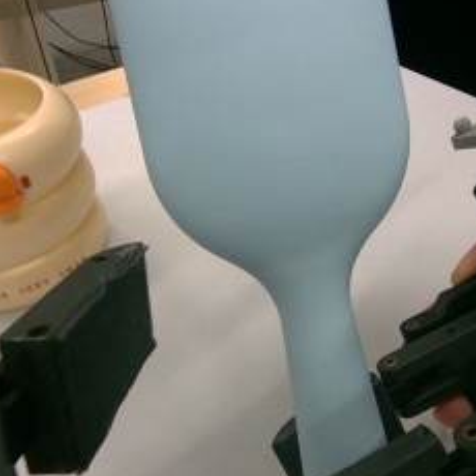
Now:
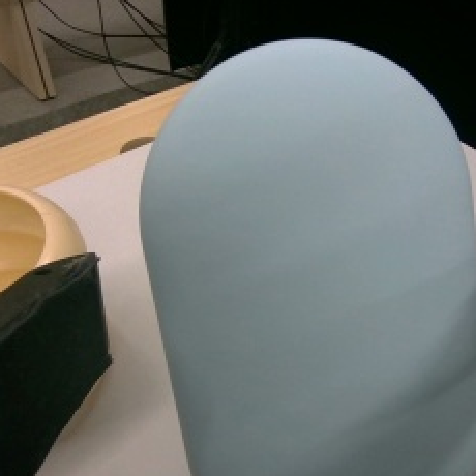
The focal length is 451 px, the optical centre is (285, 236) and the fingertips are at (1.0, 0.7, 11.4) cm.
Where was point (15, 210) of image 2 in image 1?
[20, 98]
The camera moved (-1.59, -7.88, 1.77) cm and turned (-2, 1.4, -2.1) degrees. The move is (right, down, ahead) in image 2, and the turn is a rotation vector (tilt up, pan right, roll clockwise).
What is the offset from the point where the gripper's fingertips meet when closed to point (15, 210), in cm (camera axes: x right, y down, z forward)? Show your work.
Same point in image 1: (20, 98)
Lens distortion: small
With the camera's turn undone = (20, 98) rotated by (2, -1.4, 2.1) degrees = (7, 68)
Parallax in y = 68 - 210 = -142 px
Pixels from centre = 68 - 236 = -168 px
Depth = (focal length * move down - pixels from centre * move ahead) / parallax = (451 * (-7.88) - (-168) * 1.77) / (-142) = (-3553.88 - (-297.36)) / (-142) = -3256.52 / (-142) = 22.9 cm
Right of the camera: about -13.9 cm
Down from the camera: about -1.4 cm
Offset = (right, down, depth) - fingertips = (-13.9, -1.4, 22.9) - (1.0, 0.7, 11.4) = (-14.9, -2.1, 11.5) cm
Between the fingers? no
